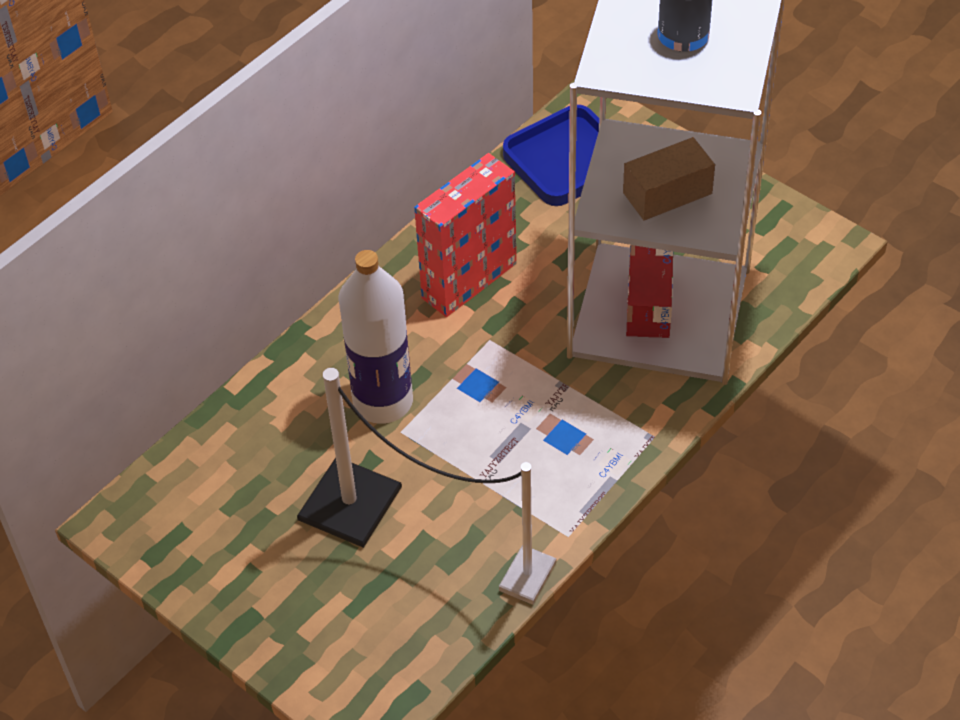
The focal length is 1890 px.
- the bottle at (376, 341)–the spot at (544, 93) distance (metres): 1.6
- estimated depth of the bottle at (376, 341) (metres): 2.6
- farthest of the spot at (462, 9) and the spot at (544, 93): spot at (544, 93)
